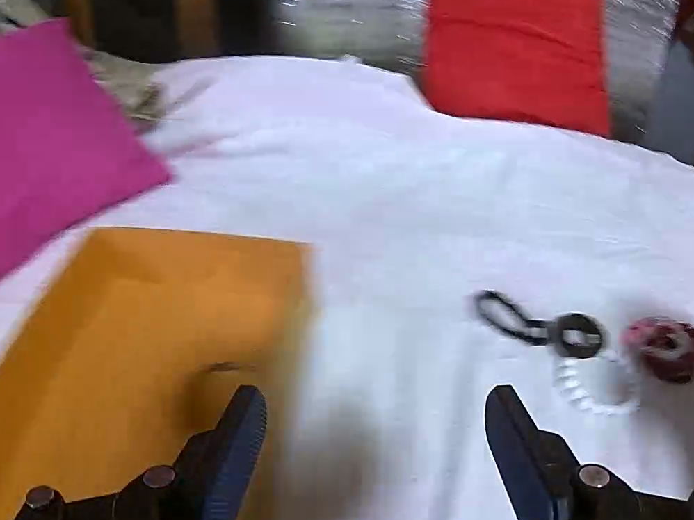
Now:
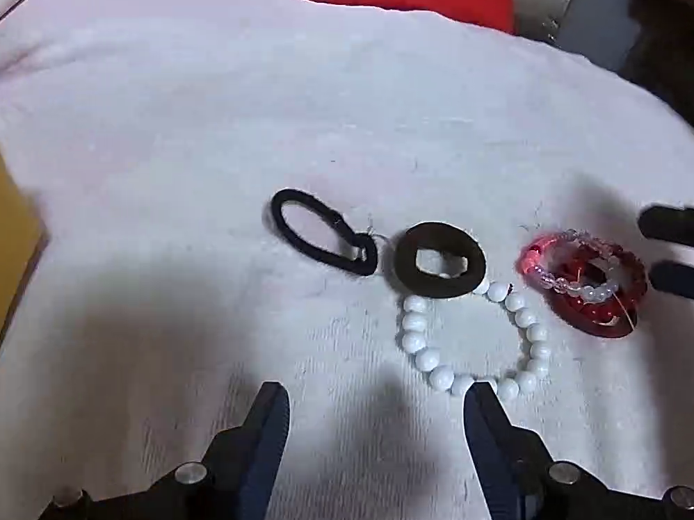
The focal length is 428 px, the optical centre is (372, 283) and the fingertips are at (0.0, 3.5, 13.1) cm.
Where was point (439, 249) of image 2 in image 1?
[579, 329]
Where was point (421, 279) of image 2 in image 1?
[569, 346]
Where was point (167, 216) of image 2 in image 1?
[404, 303]
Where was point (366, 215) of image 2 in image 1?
[534, 307]
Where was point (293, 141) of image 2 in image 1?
[474, 251]
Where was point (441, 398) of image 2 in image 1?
[583, 416]
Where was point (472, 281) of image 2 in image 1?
[599, 348]
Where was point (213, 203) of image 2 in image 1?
[432, 295]
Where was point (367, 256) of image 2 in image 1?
[538, 333]
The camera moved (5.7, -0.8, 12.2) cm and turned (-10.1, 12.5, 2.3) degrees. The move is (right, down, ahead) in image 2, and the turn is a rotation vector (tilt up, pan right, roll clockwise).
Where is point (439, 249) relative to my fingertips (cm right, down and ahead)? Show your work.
Match in image 1: (579, 329)
Lens distortion: too large to triangulate
Depth ~ 20.5 cm
Right of the camera = (x - centre x) * depth / focal length = (439 - 372) * 20.5 / 428 = 3.2 cm
Down from the camera = (y - centre y) * depth / focal length = (249 - 283) * 20.5 / 428 = -1.6 cm
From the fingertips = (right, down, depth) - fingertips = (3.2, -1.6, 20.5) - (0.0, 3.5, 13.1) = (3.2, -5.1, 7.4) cm
Is that point where the fingertips would close? no
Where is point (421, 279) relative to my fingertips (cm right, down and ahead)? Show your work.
Match in image 1: (569, 346)
Lens distortion: too large to triangulate
Depth ~ 18.4 cm
Right of the camera = (x - centre x) * depth / focal length = (421 - 372) * 18.4 / 428 = 2.1 cm
Down from the camera = (y - centre y) * depth / focal length = (279 - 283) * 18.4 / 428 = -0.2 cm
From the fingertips = (right, down, depth) - fingertips = (2.1, -0.2, 18.4) - (0.0, 3.5, 13.1) = (2.1, -3.7, 5.3) cm
Is that point where the fingertips would close? no
